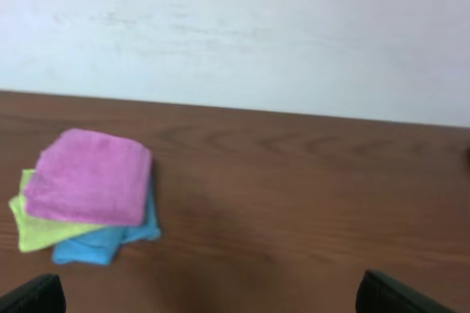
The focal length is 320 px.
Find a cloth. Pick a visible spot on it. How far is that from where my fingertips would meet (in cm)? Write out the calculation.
Where the fingertips would meet: pixel (202, 286), depth ~ 9.5 cm
Cloth: pixel (87, 188), depth ~ 41.9 cm
Forward = object depth - fingertip depth = 41.9 - 9.5 = 32.4 cm
Right of the fingertips ~ -15.4 cm
Down from the fingertips ~ -1.4 cm
Total distance = sqrt(forward**2 + right**2 + down**2) = sqrt(32.4**2 + (-15.4)**2 + (-1.4)**2) = 35.9 cm
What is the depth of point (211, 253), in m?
0.469
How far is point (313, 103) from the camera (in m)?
0.713
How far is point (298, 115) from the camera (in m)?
0.709
